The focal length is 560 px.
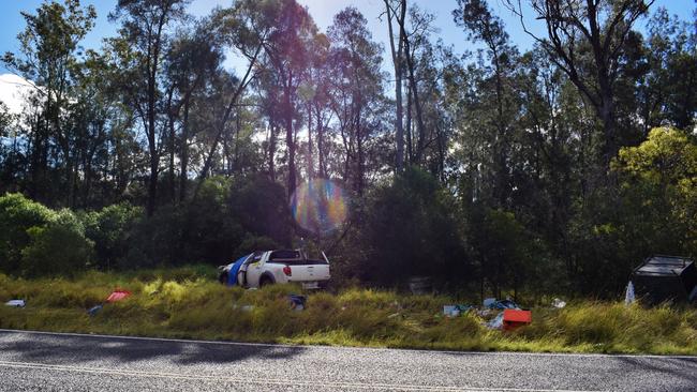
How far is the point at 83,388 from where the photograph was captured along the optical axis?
5664 mm

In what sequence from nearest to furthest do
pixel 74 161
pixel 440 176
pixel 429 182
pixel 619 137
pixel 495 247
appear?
pixel 495 247 → pixel 429 182 → pixel 619 137 → pixel 440 176 → pixel 74 161

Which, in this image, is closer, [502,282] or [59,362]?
[59,362]

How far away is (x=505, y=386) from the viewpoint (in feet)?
19.0

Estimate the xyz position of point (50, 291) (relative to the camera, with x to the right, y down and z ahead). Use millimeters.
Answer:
(-7430, 2396, 13961)

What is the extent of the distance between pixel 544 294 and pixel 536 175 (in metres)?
19.4

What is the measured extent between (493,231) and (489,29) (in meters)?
20.8

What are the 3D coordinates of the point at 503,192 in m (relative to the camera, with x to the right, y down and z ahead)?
(9.34, -0.23, 33.72)

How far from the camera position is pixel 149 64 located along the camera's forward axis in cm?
3556

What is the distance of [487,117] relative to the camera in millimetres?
37781

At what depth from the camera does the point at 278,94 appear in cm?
3669

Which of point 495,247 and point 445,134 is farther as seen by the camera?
point 445,134

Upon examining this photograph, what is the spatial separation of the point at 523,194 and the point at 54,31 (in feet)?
110

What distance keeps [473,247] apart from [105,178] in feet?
169

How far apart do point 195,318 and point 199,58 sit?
28086 mm

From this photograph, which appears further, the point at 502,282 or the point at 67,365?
the point at 502,282

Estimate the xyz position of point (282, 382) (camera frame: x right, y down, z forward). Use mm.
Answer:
(-701, 1990, 5945)

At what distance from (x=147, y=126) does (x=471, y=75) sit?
2332 centimetres

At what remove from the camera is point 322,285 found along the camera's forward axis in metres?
16.3

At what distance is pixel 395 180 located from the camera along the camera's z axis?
21.3 meters

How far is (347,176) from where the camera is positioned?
47.8 meters

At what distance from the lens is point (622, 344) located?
28.2ft

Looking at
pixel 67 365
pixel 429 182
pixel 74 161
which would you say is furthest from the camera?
pixel 74 161
